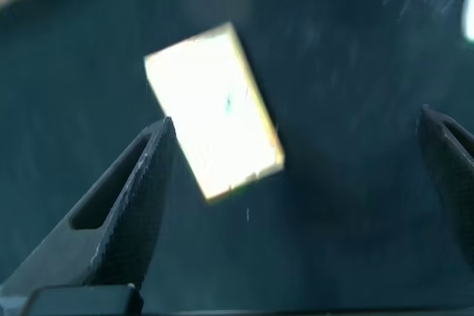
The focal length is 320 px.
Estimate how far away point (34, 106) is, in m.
0.230
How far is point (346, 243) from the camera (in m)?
0.262
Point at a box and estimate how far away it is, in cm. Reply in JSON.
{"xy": [215, 110], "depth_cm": 22.9}
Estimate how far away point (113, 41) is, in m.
0.222
